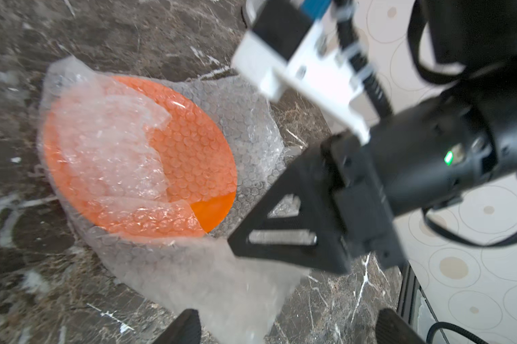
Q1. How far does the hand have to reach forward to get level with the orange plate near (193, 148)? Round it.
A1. ~17 cm.

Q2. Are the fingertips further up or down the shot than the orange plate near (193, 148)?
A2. Down.

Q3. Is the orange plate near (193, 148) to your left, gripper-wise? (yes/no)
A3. Yes.

